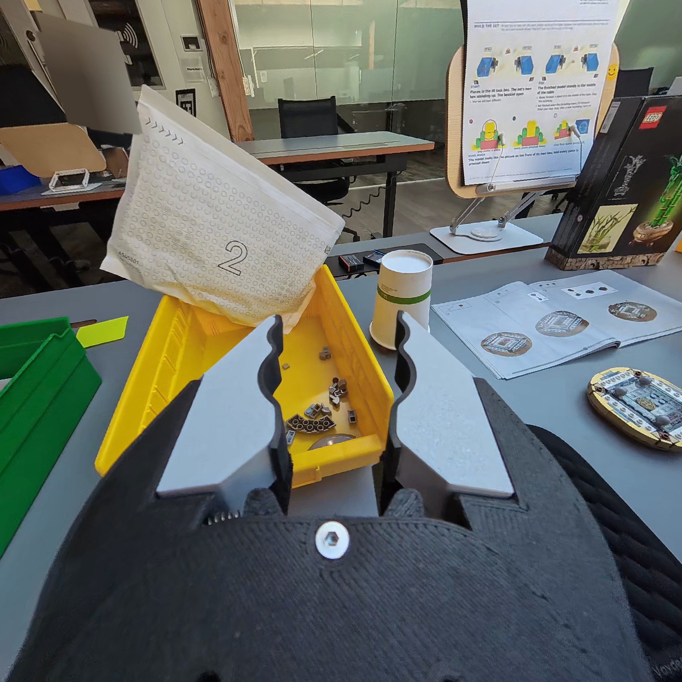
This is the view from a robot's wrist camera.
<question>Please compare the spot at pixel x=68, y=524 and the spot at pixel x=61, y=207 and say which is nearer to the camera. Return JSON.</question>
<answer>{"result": "spot at pixel x=68, y=524"}</answer>
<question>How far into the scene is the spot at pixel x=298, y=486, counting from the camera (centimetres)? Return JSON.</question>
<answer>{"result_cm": 25.2}</answer>
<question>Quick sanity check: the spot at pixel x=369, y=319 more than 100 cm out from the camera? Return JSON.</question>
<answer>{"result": false}</answer>
